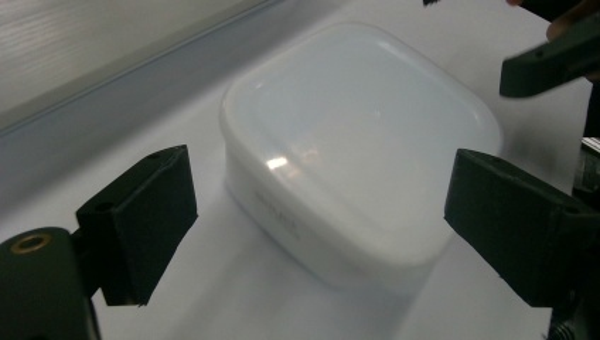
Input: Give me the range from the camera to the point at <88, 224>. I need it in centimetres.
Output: Roughly 6.5 cm.
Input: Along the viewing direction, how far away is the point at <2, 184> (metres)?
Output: Roughly 0.152 m.
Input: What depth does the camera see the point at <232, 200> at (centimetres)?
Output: Roughly 17.6 cm.
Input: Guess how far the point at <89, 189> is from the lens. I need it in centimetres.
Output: Roughly 16.1 cm.
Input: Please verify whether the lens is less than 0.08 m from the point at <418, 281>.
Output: Nope.
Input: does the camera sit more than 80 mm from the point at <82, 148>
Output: Yep.
